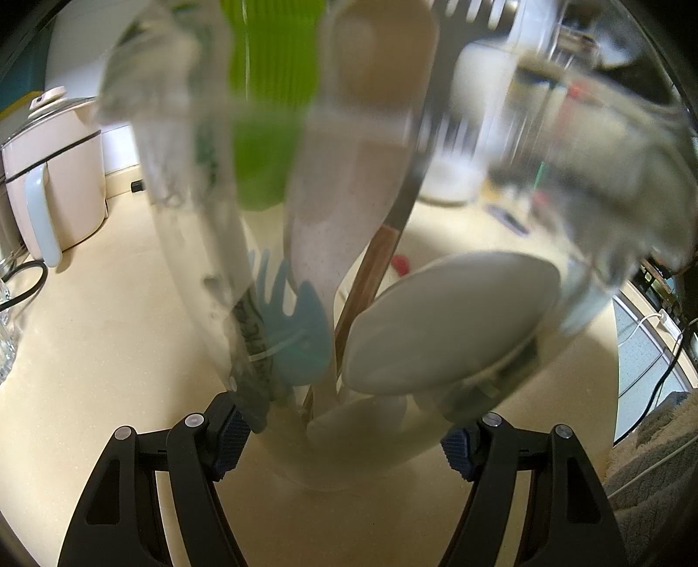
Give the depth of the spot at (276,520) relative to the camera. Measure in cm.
Close to 9.5 centimeters.
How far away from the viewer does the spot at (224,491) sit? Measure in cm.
About 10.1 centimeters from the camera.
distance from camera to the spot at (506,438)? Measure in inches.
It's roughly 2.4 inches from the lens.
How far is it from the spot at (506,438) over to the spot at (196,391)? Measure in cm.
My estimate is 16.0 centimeters.
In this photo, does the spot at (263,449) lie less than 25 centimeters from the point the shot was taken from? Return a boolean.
true
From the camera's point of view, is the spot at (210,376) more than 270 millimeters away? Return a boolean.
false
